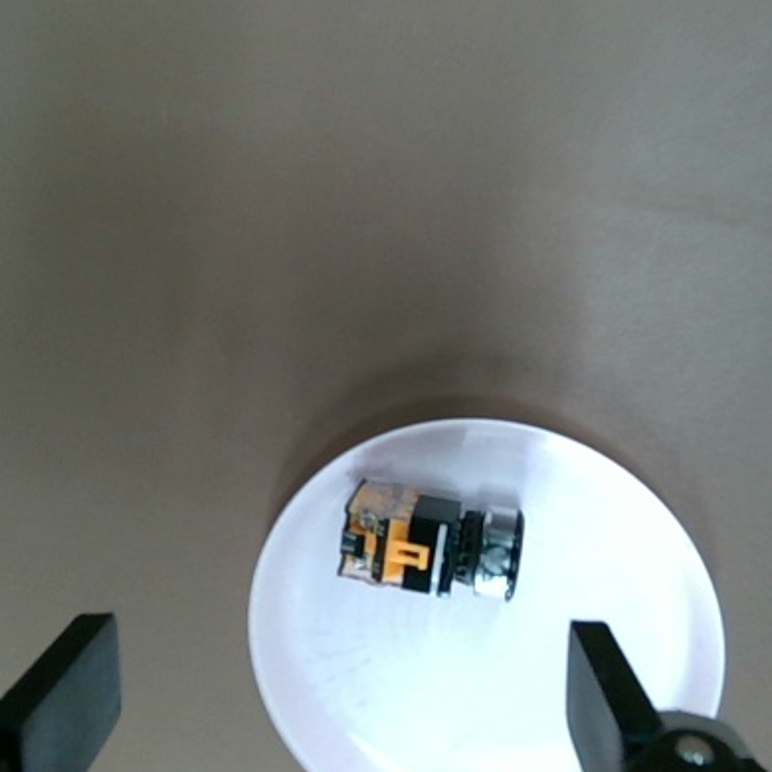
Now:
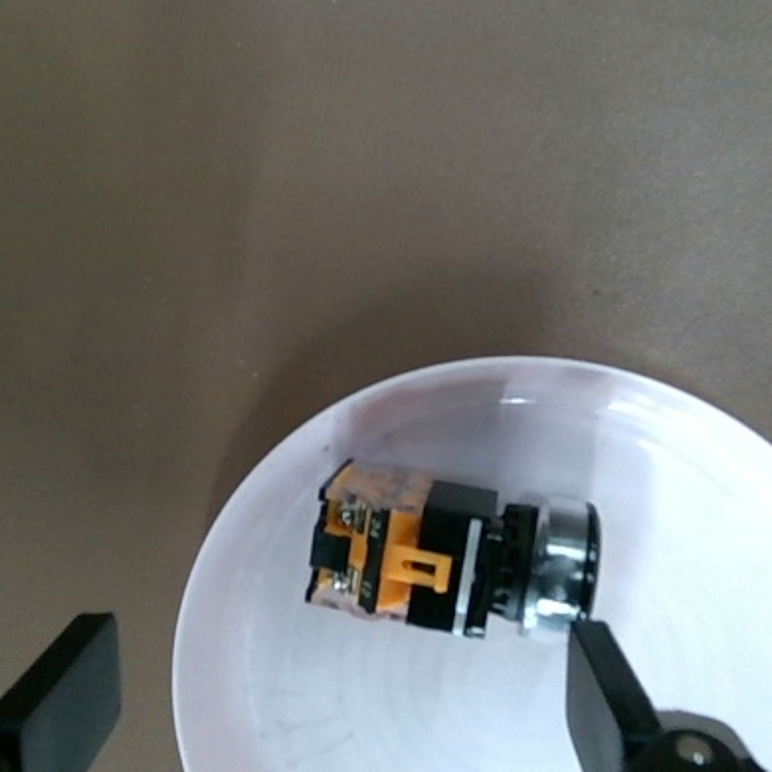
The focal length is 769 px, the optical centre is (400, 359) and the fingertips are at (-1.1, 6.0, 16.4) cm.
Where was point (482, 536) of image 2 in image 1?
[447, 534]
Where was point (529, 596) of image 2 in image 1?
[478, 571]
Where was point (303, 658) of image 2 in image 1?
[335, 610]
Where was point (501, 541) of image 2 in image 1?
[460, 537]
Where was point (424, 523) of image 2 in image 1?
[411, 526]
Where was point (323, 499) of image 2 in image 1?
[347, 512]
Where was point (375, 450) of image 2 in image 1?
[379, 472]
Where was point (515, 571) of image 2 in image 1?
[469, 555]
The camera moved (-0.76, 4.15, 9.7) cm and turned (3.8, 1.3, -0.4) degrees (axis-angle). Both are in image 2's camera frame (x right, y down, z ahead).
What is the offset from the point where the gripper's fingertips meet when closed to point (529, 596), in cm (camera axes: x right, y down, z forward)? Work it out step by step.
Match in image 1: (478, 571)
Lens distortion: small
With the camera's turn undone = (478, 571) rotated by (-3.8, -1.3, 0.4) degrees = (460, 627)
Parallax in x = 460 - 529 = -69 px
Pixels from centre = 460 - 400 = 60 px
Depth = (focal length × move right - pixels from centre × move ahead) / parallax = (769 × (-0.76) - 60 × 9.7) / (-69) = (-584.44 - 582) / (-69) = -1166.44 / (-69) = 16.9 cm
Right of the camera = (x - centre x) × depth / focal length = (529 - 400) × 16.9 / 769 = 2.8 cm
Down from the camera = (y - centre y) × depth / focal length = (596 - 359) × 16.9 / 769 = 5.2 cm
From the fingertips = (right, down, depth) - fingertips = (2.8, 5.2, 16.9) - (-1.1, 6.0, 16.4) = (3.9, -0.8, 0.5) cm
Between the fingers? maybe
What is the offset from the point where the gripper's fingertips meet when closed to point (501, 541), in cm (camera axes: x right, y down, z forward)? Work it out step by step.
Match in image 1: (460, 537)
Lens distortion: small
With the camera's turn undone = (460, 537) rotated by (-3.8, -1.3, 0.4) degrees = (442, 592)
Parallax in x = 442 - 501 = -59 px
Pixels from centre = 442 - 400 = 42 px
Depth = (focal length × move right - pixels from centre × move ahead) / parallax = (769 × (-0.76) - 42 × 9.7) / (-59) = (-584.44 - 407.4) / (-59) = -991.84 / (-59) = 16.8 cm
Right of the camera = (x - centre x) × depth / focal length = (501 - 400) × 16.8 / 769 = 2.2 cm
Down from the camera = (y - centre y) × depth / focal length = (541 - 359) × 16.8 / 769 = 4.0 cm
From the fingertips = (right, down, depth) - fingertips = (2.2, 4.0, 16.8) - (-1.1, 6.0, 16.4) = (3.3, -2.0, 0.4) cm
Between the fingers? no
